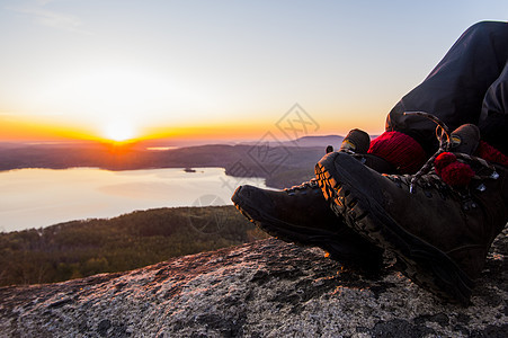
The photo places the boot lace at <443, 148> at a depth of 51.4 cm.
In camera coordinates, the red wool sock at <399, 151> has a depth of 60.6 cm.
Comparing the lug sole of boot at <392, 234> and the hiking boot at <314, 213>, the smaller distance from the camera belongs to the lug sole of boot.
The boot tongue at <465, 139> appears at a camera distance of 50.6 cm.
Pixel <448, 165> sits 48.1 cm from the camera.
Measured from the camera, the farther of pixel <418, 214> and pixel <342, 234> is pixel <342, 234>.
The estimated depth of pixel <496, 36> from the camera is 62.7 cm.
